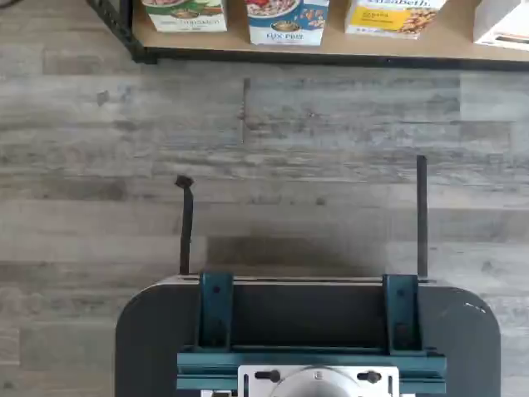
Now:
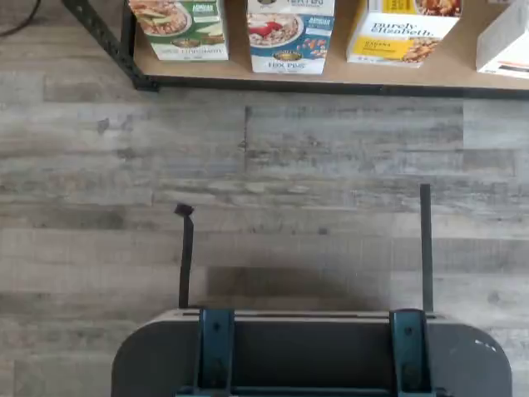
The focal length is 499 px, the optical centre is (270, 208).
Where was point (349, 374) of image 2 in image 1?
[344, 334]
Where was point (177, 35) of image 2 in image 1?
[175, 5]
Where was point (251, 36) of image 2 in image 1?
[249, 6]
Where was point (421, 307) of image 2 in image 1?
[415, 273]
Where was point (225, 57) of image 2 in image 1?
[224, 29]
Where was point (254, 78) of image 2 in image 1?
[252, 49]
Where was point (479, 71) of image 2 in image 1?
[476, 42]
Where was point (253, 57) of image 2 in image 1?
[251, 27]
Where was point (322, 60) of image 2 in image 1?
[320, 31]
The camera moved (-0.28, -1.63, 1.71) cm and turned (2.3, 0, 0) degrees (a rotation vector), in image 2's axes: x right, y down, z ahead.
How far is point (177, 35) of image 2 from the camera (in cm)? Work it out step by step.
Match in image 1: (175, 5)
Lens distortion: small
With the camera's turn undone = (175, 5) rotated by (-2.3, 0, 0) degrees = (176, 28)
Disparity in y = 28 - 35 = -7 px, too small to triangulate
Estimated depth ≈ 79.6 cm
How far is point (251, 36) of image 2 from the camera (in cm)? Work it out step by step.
Match in image 1: (249, 6)
Lens distortion: small
With the camera's turn undone = (249, 6) rotated by (-2.3, 0, 0) degrees = (249, 29)
Disparity in y = 29 - 36 = -7 px, too small to triangulate
Estimated depth ≈ 76.4 cm
